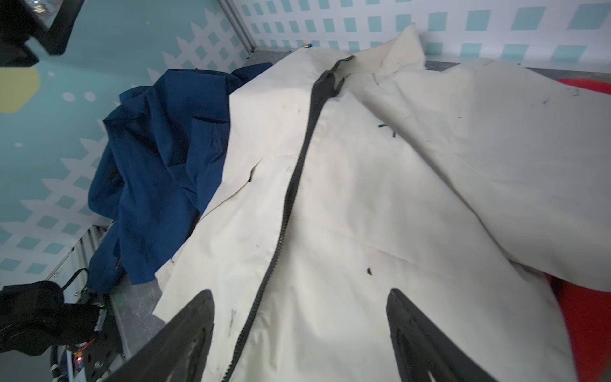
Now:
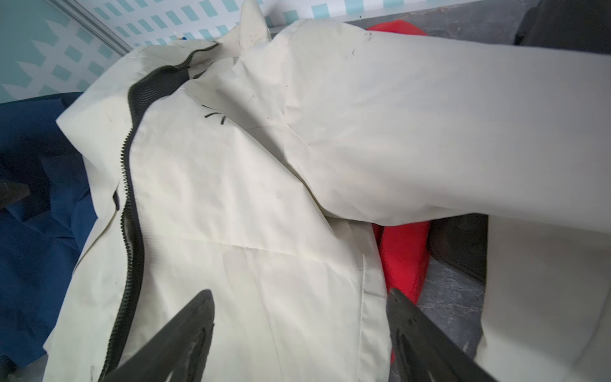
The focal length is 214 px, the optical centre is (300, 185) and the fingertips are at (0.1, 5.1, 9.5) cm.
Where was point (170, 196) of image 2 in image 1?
[330, 187]
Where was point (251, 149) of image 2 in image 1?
[419, 167]
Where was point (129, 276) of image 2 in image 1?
[279, 244]
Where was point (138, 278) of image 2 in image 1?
[281, 248]
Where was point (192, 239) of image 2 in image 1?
[337, 231]
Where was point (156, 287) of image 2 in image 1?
[291, 262]
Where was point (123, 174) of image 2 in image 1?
[298, 156]
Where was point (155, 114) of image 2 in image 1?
[332, 112]
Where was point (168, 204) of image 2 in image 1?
[325, 193]
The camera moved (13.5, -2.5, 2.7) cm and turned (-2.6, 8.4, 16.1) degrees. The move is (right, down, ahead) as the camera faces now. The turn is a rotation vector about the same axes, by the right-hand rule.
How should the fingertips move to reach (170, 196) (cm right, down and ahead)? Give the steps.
Same point in image 1: (330, 187)
Lens distortion: small
With the camera's turn undone = (330, 187) rotated by (2.6, -8.4, -16.1) degrees = (297, 173)
Disparity in x = 297 - 170 = 127 px
Pixels from centre = 297 - 300 = -3 px
Depth = (focal length × move right - pixels from centre × move ahead) / disparity = (214 × 13.5 - (-3) × 2.7) / 127 = (2889 - (-8.1)) / 127 = 2897.1 / 127 = 22.8 cm
Right of the camera = (x - centre x) × depth / focal length = (170 - 300) × 22.8 / 214 = -13.9 cm
Down from the camera = (y - centre y) × depth / focal length = (196 - 185) × 22.8 / 214 = 1.2 cm
From the fingertips = (right, down, depth) - fingertips = (-13.9, 1.2, 22.8) - (0.1, 5.1, 9.5) = (-14.0, -3.9, 13.3) cm
Between the fingers? no
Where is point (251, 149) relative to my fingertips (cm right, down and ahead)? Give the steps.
Same point in image 1: (419, 167)
Lens distortion: small
With the camera's turn undone = (419, 167) rotated by (2.6, -8.4, -16.1) degrees = (372, 132)
Disparity in x = 372 - 251 = 121 px
Pixels from centre = 372 - 300 = 72 px
Depth = (focal length × move right - pixels from centre × move ahead) / disparity = (214 × 13.5 - 72 × 2.7) / 121 = (2889 - 194.4) / 121 = 2694.6 / 121 = 22.3 cm
Right of the camera ≈ -5.1 cm
Down from the camera ≈ -3.4 cm
From the fingertips = (right, down, depth) - fingertips = (-5.1, -3.4, 22.3) - (0.1, 5.1, 9.5) = (-5.2, -8.5, 12.8) cm
Between the fingers? no
